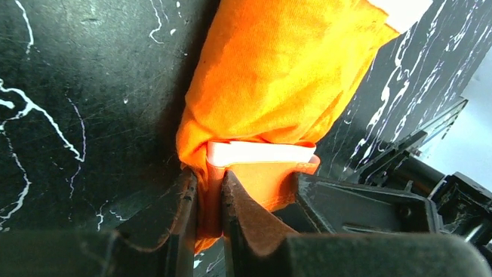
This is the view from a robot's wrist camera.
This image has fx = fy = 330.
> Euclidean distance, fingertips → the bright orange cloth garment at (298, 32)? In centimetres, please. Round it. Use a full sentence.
The bright orange cloth garment at (298, 32) lies roughly 7 cm from the fingertips.
